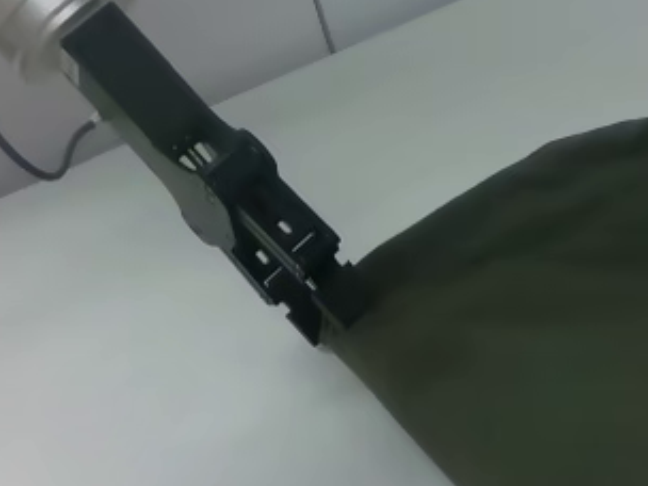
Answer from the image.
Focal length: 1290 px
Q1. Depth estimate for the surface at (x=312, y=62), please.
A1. Around 0.90 m.

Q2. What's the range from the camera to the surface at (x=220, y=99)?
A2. Around 0.89 m.

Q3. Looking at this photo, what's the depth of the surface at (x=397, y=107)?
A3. Around 0.76 m.

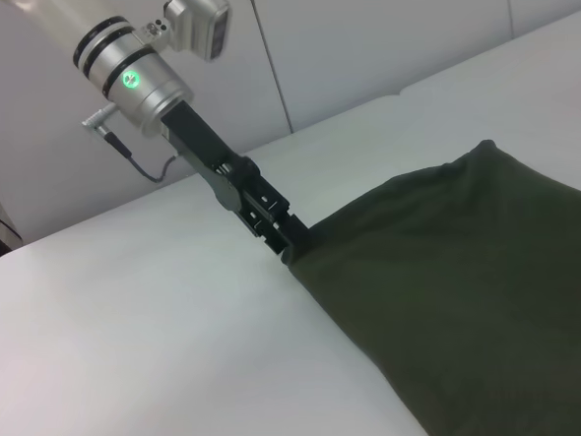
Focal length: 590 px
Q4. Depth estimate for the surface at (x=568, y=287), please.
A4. Around 0.40 m.

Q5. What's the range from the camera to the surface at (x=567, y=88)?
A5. Around 0.72 m.

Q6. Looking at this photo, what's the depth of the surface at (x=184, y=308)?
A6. Around 0.54 m.

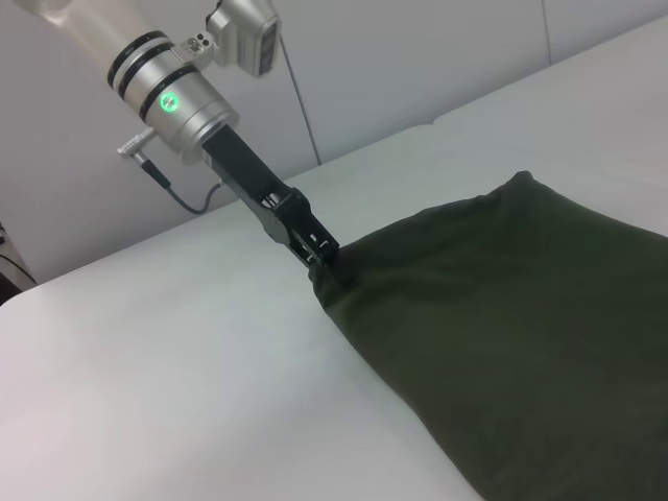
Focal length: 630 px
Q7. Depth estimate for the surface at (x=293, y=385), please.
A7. Around 0.46 m.

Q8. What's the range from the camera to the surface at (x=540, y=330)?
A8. Around 0.42 m.

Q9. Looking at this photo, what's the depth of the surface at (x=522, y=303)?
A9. Around 0.46 m.

